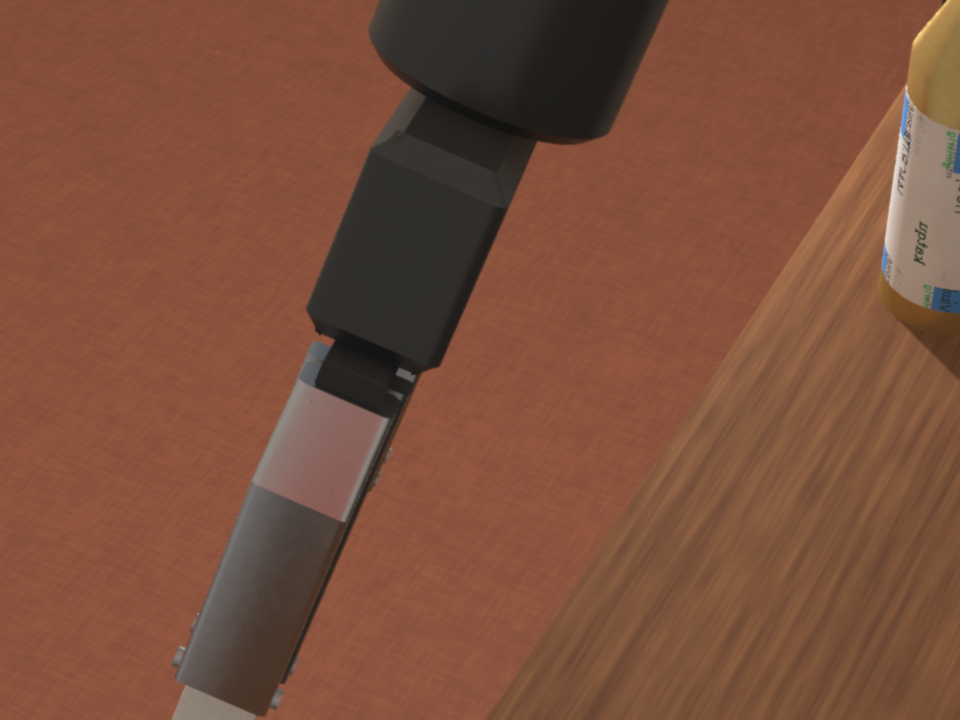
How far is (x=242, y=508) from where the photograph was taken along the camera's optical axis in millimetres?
452

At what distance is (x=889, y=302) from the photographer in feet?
3.830

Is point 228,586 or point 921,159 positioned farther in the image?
point 921,159

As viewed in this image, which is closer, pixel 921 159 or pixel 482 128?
pixel 482 128

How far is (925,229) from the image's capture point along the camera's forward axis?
1.120m

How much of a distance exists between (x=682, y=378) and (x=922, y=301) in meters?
1.236

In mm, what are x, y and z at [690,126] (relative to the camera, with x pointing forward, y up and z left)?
(2714, 274, -247)

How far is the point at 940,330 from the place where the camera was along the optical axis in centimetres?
115.4

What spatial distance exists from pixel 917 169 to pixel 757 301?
1.371 m

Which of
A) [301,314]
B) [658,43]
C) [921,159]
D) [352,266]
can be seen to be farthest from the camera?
[658,43]

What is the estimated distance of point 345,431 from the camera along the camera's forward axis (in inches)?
17.85

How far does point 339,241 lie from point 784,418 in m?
0.683

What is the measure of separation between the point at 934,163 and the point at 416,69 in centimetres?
66.6

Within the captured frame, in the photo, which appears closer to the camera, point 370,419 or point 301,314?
point 370,419

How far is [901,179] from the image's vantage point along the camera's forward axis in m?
1.122

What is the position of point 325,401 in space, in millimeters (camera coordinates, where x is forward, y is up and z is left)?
(455, -8, 30)

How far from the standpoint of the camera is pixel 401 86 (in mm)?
2779

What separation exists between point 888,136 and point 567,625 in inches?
16.04

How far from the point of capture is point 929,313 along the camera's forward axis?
114.9cm

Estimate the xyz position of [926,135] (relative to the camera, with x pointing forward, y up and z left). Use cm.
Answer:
(108.9, 10.6, -21.0)

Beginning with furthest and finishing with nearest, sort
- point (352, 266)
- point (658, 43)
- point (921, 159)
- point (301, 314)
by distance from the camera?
point (658, 43)
point (301, 314)
point (921, 159)
point (352, 266)

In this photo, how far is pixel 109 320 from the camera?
2.457 m

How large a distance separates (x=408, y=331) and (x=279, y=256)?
82.40 inches
